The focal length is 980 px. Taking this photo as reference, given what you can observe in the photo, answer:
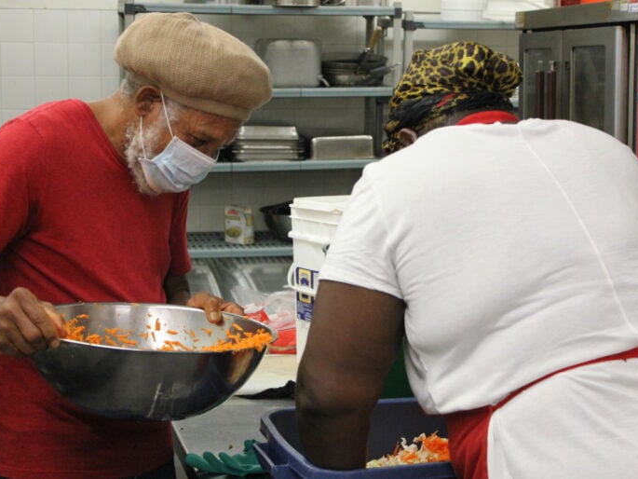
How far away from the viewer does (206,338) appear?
1926mm

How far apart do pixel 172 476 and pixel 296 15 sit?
3.66 meters

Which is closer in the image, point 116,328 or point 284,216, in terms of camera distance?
point 116,328

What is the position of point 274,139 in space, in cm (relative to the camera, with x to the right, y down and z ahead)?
(-23, -52, 507)

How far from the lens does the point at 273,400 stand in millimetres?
2443

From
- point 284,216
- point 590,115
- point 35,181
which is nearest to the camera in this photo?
point 35,181

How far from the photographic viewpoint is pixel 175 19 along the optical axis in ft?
6.10

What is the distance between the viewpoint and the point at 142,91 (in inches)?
73.1

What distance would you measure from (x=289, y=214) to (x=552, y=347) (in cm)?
384

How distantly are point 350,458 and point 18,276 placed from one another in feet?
2.32

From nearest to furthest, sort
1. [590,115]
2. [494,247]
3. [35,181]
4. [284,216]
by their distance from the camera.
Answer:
[494,247]
[35,181]
[590,115]
[284,216]

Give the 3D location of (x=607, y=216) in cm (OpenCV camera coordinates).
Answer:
(44, -3, 148)

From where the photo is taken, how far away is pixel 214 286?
511cm

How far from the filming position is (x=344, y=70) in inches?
203

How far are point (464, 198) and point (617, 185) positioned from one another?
268 mm

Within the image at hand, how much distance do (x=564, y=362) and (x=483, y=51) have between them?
0.60 metres

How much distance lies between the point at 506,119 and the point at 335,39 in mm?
4108

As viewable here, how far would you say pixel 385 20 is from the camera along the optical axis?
542 cm

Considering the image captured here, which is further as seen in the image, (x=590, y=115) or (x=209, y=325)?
(x=590, y=115)

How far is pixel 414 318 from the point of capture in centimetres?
146

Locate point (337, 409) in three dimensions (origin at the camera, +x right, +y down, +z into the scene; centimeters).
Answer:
(3, 26, 152)

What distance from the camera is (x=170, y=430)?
205 cm

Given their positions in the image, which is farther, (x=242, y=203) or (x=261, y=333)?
(x=242, y=203)
